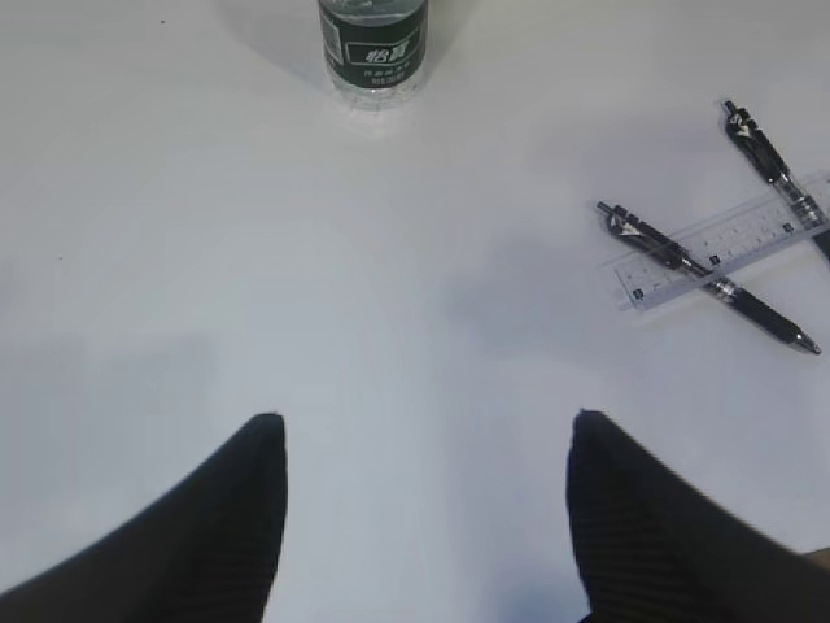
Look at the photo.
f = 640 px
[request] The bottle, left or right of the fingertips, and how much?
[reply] left 26 mm
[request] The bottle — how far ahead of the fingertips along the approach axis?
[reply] 249 mm
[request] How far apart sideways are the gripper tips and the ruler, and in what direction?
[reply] right 202 mm
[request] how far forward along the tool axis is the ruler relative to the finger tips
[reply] 274 mm
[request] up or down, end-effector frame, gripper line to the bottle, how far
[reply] up 75 mm
